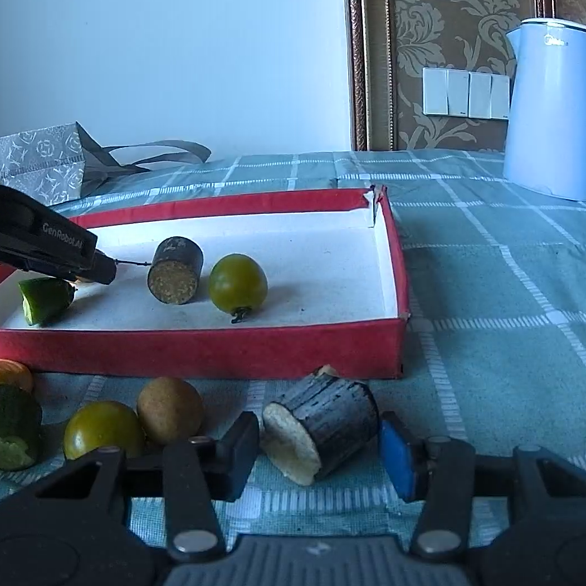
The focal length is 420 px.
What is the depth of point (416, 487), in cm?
8.9
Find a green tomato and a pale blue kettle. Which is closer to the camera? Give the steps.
Green tomato: pixel (237, 284), depth ~ 23.2 cm
Pale blue kettle: pixel (562, 146), depth ~ 40.9 cm
Comparison: 23.2 < 40.9
Answer: green tomato
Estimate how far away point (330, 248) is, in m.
0.311
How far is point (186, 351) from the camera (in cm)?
18.7
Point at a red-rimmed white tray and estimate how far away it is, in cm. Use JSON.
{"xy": [327, 249], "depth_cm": 30.9}
